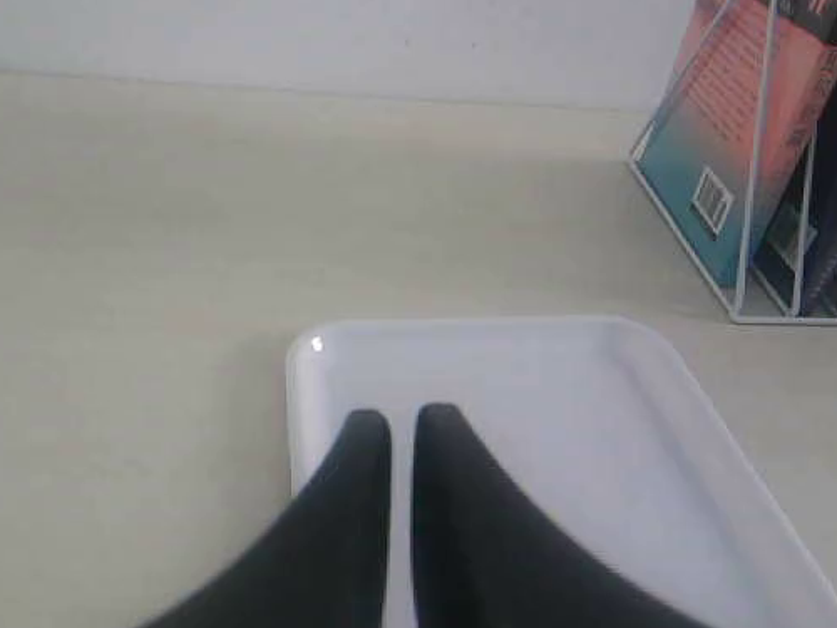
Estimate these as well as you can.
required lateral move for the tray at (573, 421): Right
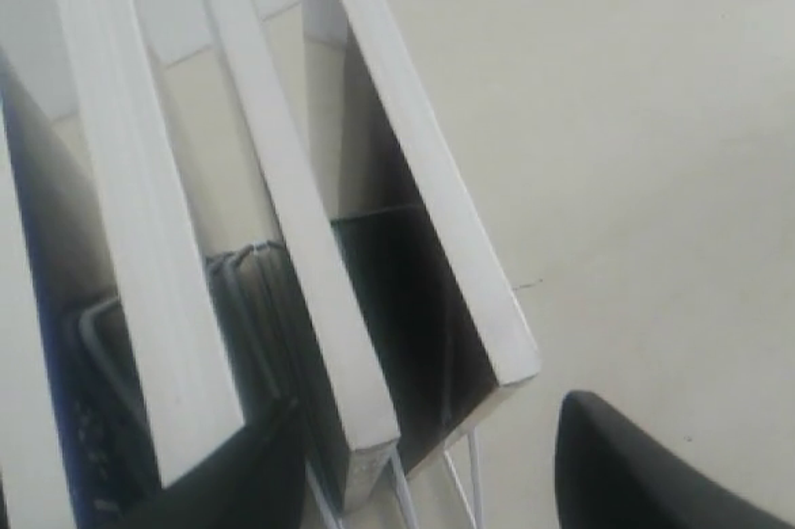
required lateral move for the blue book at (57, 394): Left
